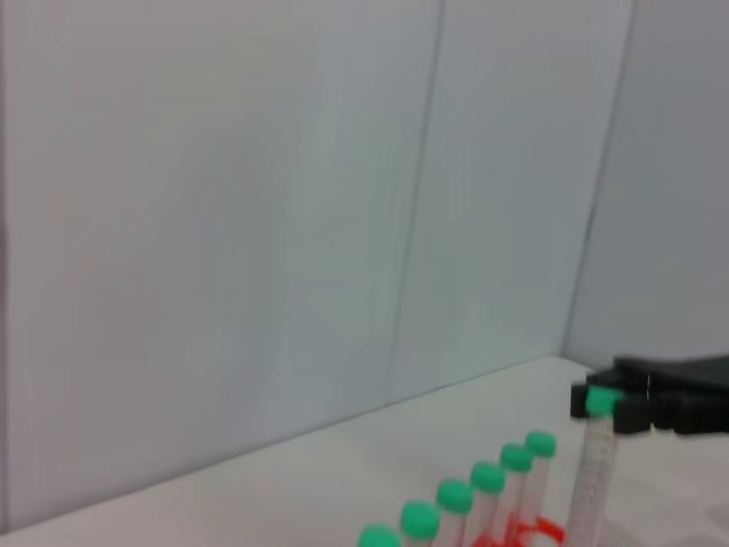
> Tell me the distance from the camera to the point at (203, 243). [inches]
About 21.6 in
> How much is the distance from the point at (474, 435) to the point at (382, 284) in inches?
About 7.4 in
> Which is more close to camera, the point at (679, 84) or the point at (131, 29)?
The point at (131, 29)
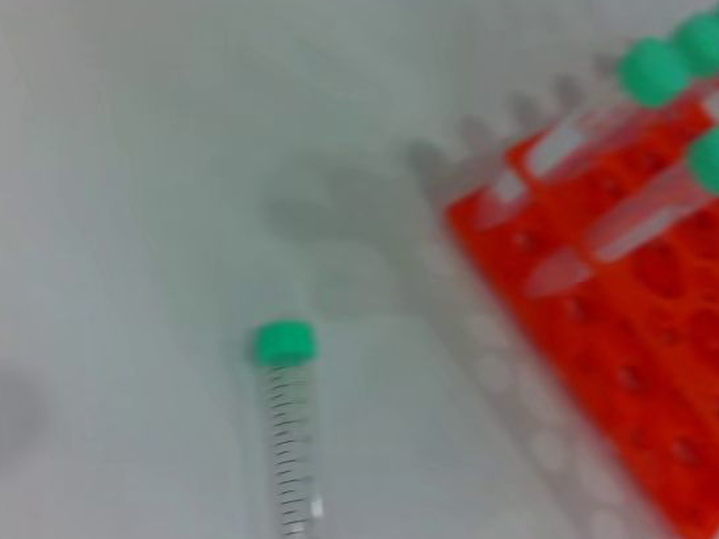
> Tell me the distance from the camera to the point at (113, 143). [inches]
About 11.8 in
> How much is the distance from the point at (113, 143) to the point at (282, 160) in inches?
About 2.7 in
> Which is more close to camera, the point at (4, 447) or the point at (417, 116)?
The point at (4, 447)
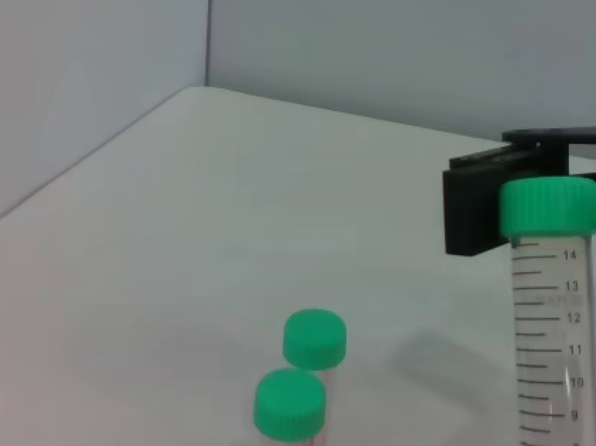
> Tell me the distance from the camera to the point at (19, 197). [inches]
About 22.7 in
> How much is the distance from the point at (397, 248) to the point at (479, 87) in inches?
About 10.0 in
> Which is more close to camera, the point at (146, 195) or the point at (479, 87)?
The point at (146, 195)
